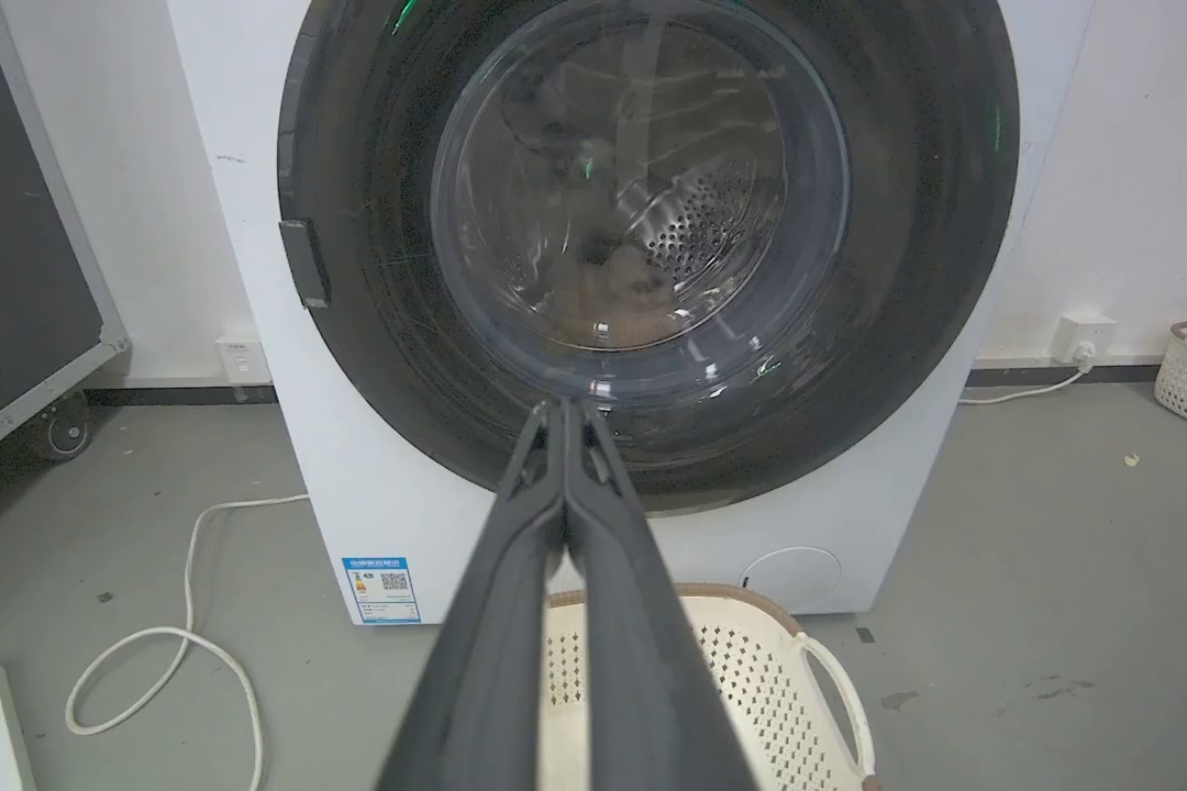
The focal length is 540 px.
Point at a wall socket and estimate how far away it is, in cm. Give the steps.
Location: (1086, 327)
Opposite edges: (1052, 338), (1111, 338)
Span in the image = 1111 - 1052 = 59 px
Physical span ≈ 11.1 cm
Distance = focal length * physical span / span in the image = 540 * 11.1 / 59 = 101.6 cm
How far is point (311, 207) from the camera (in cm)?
36.1
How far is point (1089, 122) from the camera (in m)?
0.85
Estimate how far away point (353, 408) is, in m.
0.47
